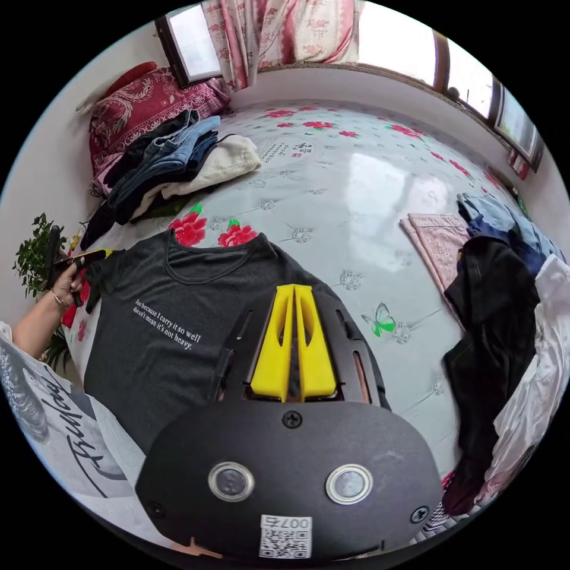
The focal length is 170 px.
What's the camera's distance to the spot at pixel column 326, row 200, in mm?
320 mm
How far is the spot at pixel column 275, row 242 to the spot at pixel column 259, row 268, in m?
0.060 m
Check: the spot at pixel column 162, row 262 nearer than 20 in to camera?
yes
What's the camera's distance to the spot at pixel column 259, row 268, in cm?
27.1 cm
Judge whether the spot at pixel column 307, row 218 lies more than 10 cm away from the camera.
yes
